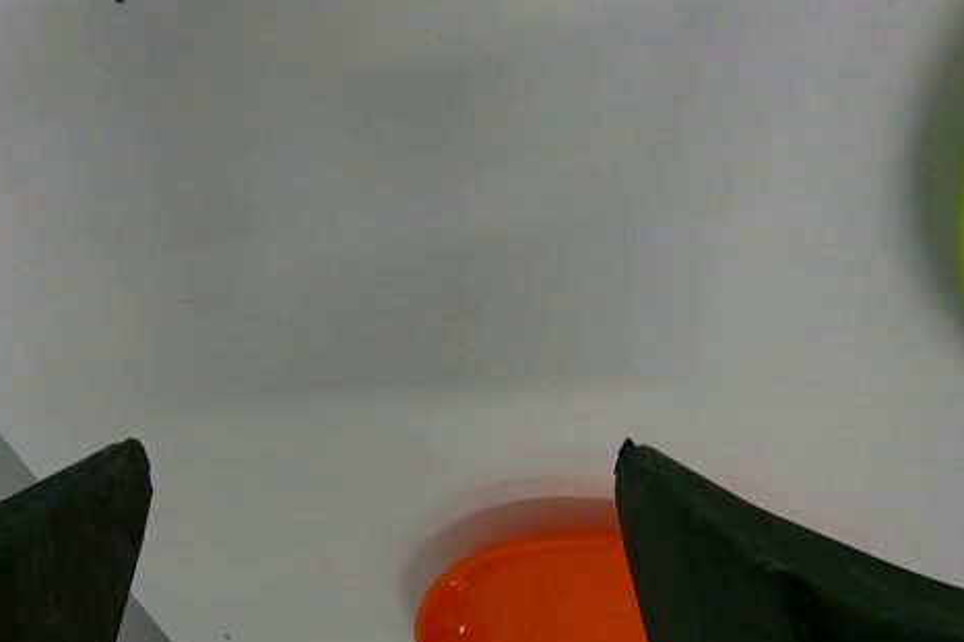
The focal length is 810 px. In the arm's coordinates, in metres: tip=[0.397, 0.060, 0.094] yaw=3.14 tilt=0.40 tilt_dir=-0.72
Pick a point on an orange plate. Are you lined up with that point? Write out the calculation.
Orange plate: at (529, 626)
Going straight down, the gripper lands at: (486, 257)
Gap right in the image ≈ 0.022 m
Gap up in the image ≈ -0.152 m
Image right, in the arm's axes = (cos(yaw), sin(yaw)) = (cos(3.14), sin(3.14)) = (-1.000, 0.002)
Image up, in the arm's axes = (-sin(yaw), cos(yaw)) = (-0.002, -1.000)
Move = gap right × image right + gap up × image up = 0.022 × (-1.000, 0.002) + (-0.152) × (-0.002, -1.000) = (-0.022, 0.152) m
New position = tip + move = (0.397, 0.060) + (-0.022, 0.152) = (0.375, 0.212) m
Length of the move = √((-0.022)² + 0.152²) = 0.154 m
Lined up (within 0.02 m)? 0.154 ≥ 0.02, so no
